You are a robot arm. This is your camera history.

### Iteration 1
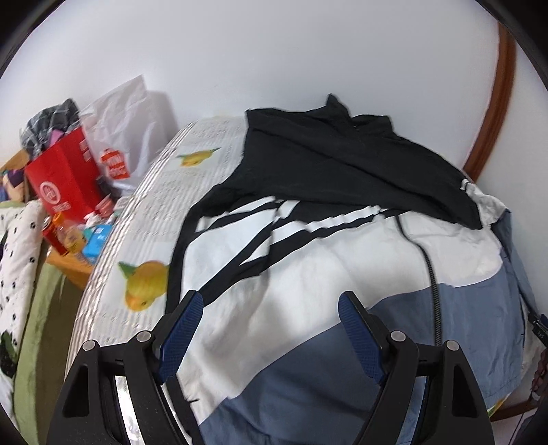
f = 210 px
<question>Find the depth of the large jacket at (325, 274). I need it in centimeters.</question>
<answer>Approx. 19.8 centimetres</answer>
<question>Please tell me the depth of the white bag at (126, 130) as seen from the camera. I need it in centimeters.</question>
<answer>Approx. 37.0 centimetres</answer>

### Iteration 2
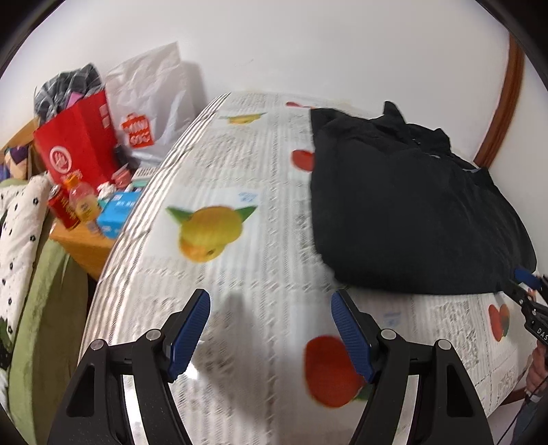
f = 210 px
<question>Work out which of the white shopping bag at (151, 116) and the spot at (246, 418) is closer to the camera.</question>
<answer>The spot at (246, 418)</answer>
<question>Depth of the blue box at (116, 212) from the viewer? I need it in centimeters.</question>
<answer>Approx. 32.0 centimetres</answer>
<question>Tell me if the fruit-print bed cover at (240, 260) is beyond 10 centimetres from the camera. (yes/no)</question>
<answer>Yes</answer>
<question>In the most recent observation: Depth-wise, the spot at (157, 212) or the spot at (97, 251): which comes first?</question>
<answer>The spot at (157, 212)</answer>
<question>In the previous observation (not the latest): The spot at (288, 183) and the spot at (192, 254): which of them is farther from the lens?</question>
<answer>The spot at (288, 183)</answer>

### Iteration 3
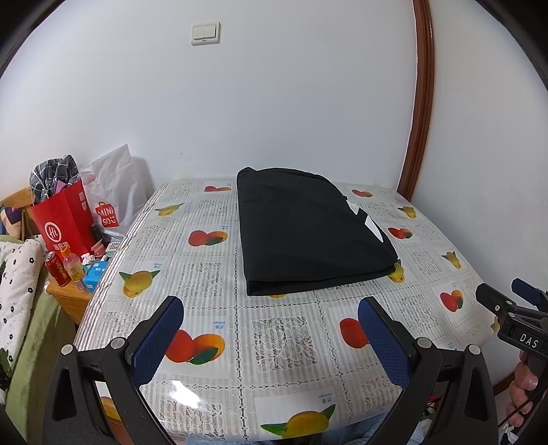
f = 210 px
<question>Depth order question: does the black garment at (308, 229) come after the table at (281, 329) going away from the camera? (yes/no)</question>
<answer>Yes</answer>
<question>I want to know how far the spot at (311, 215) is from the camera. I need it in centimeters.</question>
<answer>Approx. 39.8 centimetres</answer>
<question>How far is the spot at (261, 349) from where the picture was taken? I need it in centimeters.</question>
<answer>Approx. 24.3 centimetres</answer>
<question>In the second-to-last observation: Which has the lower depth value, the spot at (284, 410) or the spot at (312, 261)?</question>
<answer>The spot at (284, 410)</answer>
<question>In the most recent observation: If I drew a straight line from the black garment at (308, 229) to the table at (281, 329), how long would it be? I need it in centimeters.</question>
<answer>Approx. 17.6 centimetres</answer>
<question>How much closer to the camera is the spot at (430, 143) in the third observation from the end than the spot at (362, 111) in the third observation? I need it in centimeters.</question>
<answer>11.4 centimetres</answer>
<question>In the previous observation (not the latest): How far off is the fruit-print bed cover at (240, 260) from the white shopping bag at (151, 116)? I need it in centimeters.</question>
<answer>Approx. 44.3 centimetres</answer>
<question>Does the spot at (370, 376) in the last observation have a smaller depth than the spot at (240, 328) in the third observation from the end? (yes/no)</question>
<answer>No</answer>
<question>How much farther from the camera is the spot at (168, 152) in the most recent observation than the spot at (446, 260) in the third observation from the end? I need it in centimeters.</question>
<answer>38.4 centimetres</answer>
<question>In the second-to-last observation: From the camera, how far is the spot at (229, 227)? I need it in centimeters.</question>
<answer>Approx. 17.7 centimetres</answer>
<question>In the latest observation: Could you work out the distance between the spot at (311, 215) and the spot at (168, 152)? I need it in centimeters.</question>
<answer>Approx. 52.8 centimetres</answer>
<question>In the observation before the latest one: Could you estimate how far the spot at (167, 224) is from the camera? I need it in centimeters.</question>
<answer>Approx. 17.3 centimetres</answer>
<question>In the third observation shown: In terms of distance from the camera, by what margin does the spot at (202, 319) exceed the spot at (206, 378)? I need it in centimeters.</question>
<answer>Approx. 6.9 centimetres</answer>
